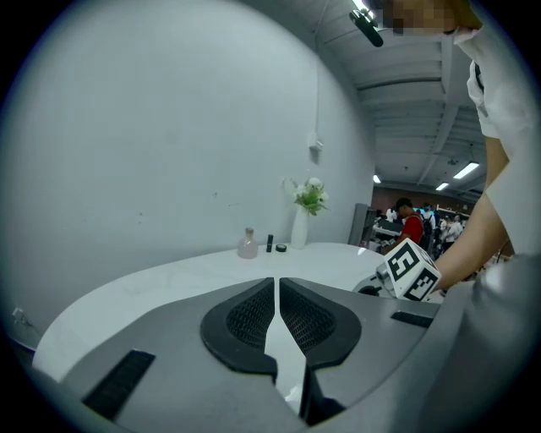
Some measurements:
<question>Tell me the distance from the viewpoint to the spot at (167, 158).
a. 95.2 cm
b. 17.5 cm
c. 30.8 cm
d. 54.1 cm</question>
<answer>c</answer>
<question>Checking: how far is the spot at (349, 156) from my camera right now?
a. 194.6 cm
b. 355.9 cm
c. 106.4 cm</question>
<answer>c</answer>
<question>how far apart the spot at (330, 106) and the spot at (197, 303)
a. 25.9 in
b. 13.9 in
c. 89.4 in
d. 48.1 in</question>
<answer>d</answer>
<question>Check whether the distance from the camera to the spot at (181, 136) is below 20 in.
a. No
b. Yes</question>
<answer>b</answer>
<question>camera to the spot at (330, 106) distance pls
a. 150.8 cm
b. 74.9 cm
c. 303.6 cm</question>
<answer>b</answer>
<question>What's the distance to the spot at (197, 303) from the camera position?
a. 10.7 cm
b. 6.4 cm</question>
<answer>b</answer>
